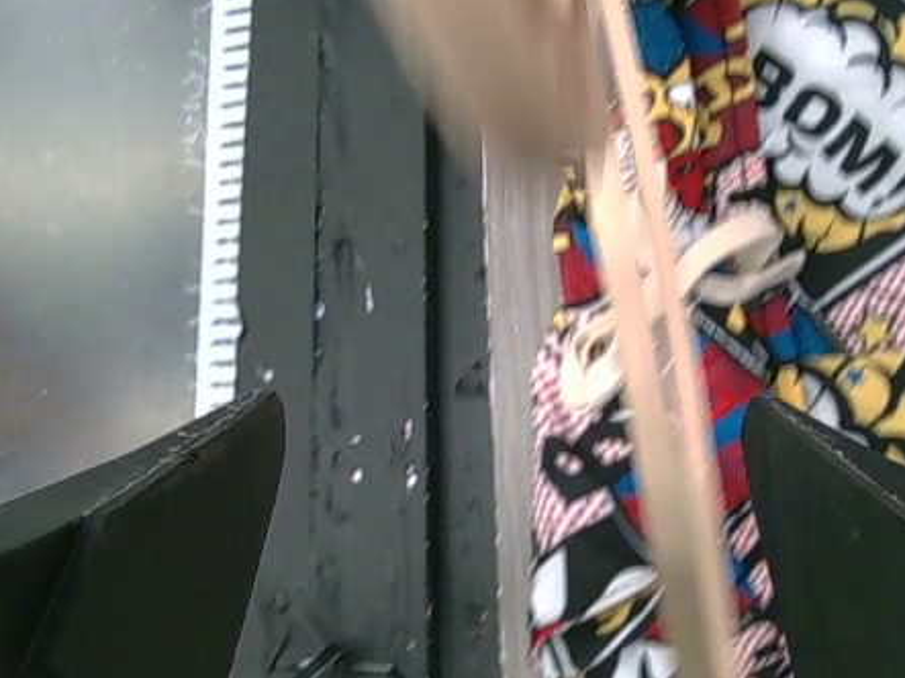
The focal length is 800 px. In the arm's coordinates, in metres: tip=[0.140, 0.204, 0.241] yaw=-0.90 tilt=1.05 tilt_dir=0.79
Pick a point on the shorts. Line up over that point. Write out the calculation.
Shorts: pixel (889, 137)
Going straight down, the gripper lands at: (607, 437)
Offset right in the image ≈ 0.124 m
Offset up in the image ≈ 0.129 m
Image right, in the arm's axes = (cos(yaw), sin(yaw)) = (cos(-0.90), sin(-0.90)) = (0.622, -0.783)
Image up, in the arm's axes = (-sin(yaw), cos(yaw)) = (0.783, 0.622)
Move = offset right × image right + offset up × image up = 0.124 × (0.622, -0.783) + 0.129 × (0.783, 0.622) = (0.178, -0.017) m
Goal = tip + move = (0.140, 0.204) + (0.178, -0.017) = (0.318, 0.187) m
Distance to move = √(0.178² + (-0.017)²) = 0.179 m
Lined up before the move (within 0.02 m)? 0.179 ≥ 0.02, so no
